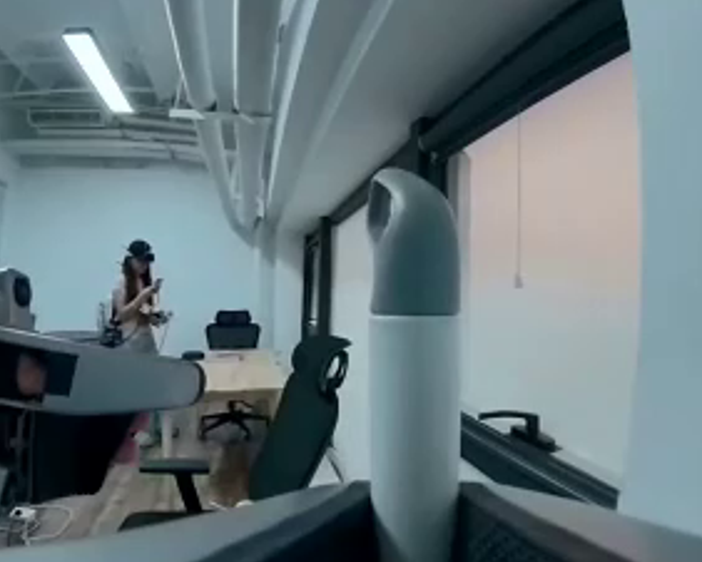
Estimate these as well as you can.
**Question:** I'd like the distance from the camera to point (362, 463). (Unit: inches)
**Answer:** Roughly 74.2 in from the viewpoint.

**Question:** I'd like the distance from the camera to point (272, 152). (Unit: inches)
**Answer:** Roughly 89.2 in from the viewpoint.

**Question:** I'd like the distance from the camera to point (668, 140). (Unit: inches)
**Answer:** Roughly 5.7 in from the viewpoint.

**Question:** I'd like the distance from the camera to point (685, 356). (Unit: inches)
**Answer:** Roughly 5.2 in from the viewpoint.

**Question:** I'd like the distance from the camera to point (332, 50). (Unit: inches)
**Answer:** Roughly 44.8 in from the viewpoint.

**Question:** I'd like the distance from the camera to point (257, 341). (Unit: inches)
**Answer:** Roughly 144.1 in from the viewpoint.

